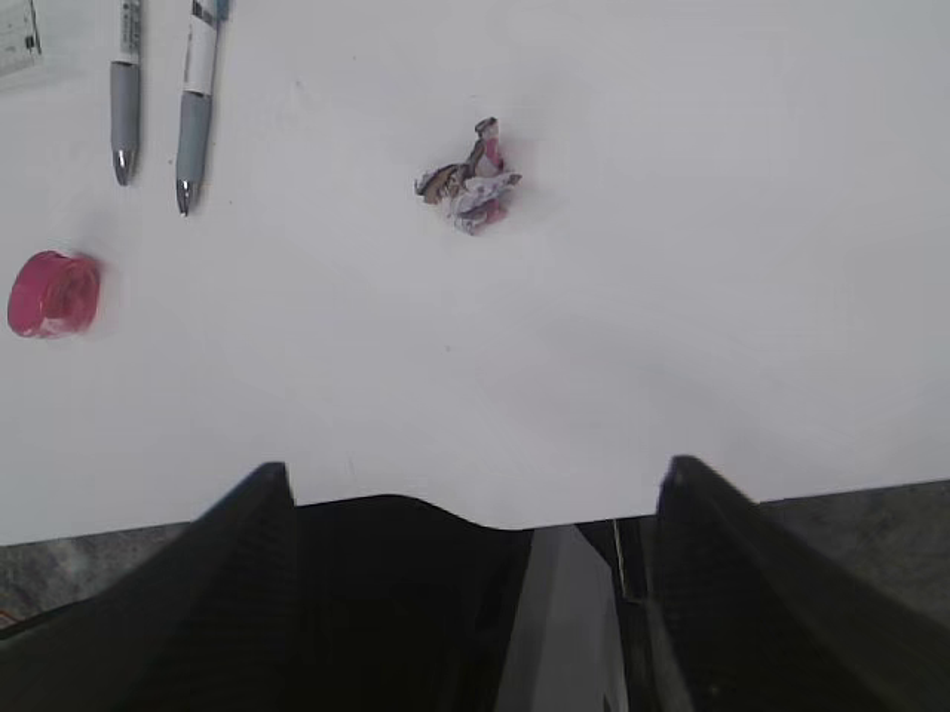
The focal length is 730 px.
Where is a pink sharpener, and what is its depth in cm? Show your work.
Pixel: (52, 291)
Endpoints: (50, 337), (58, 252)
Size in pixels = √((58 − 50)² + (337 − 252)²) = 85 px
Real size ≈ 3.9 cm
Depth = focal length × real size ÷ size in pixels = 730 × 3.9 ÷ 85 = 33.5 cm
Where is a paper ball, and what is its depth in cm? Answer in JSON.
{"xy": [471, 178], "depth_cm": 27.5}
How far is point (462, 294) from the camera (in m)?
0.328
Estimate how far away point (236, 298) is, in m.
0.349
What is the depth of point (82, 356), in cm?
36.8
